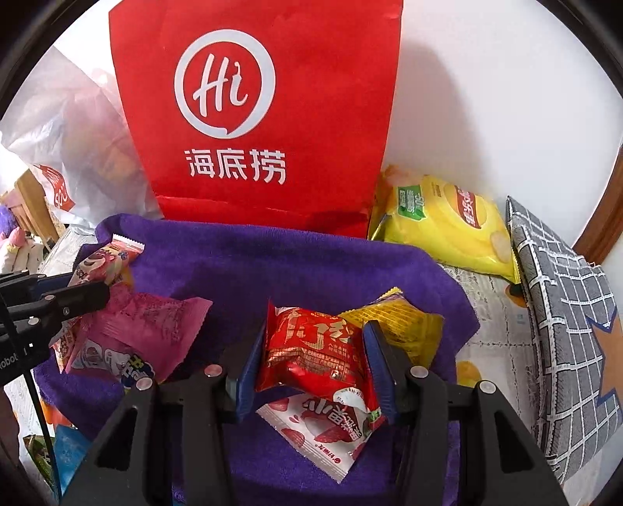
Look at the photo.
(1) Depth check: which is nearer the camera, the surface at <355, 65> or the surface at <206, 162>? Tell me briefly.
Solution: The nearer one is the surface at <355, 65>.
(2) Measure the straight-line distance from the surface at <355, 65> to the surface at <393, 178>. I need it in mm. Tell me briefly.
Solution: 147 millimetres or so.
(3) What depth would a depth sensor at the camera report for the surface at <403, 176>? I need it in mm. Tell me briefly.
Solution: It's roughly 229 millimetres from the lens.
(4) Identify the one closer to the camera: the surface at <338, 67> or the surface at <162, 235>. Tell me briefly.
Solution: Looks like the surface at <338, 67>.
